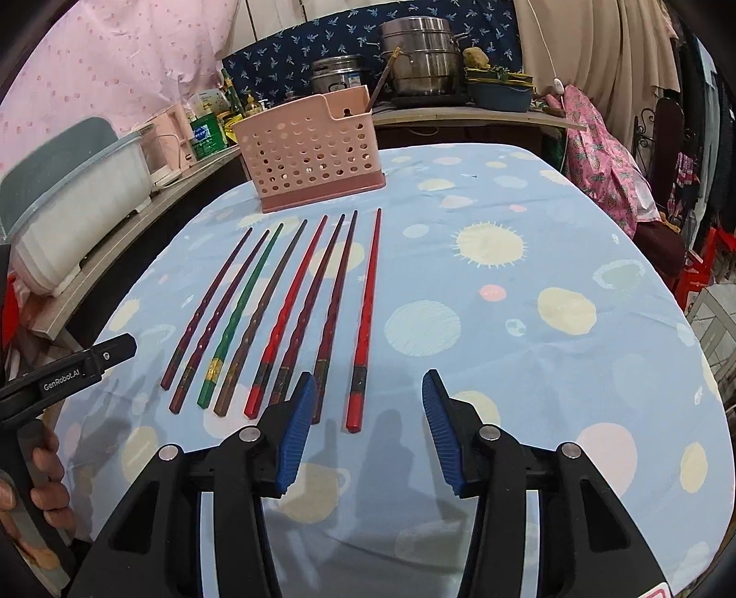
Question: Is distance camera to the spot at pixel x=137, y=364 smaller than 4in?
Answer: No.

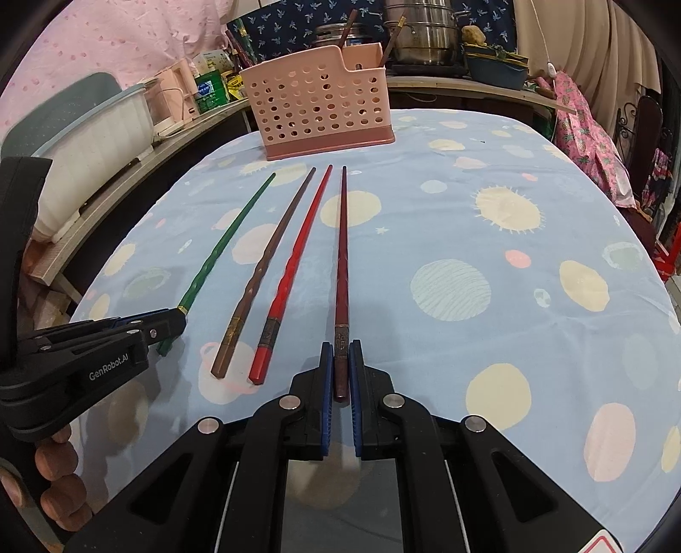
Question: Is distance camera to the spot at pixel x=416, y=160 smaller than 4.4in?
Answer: No.

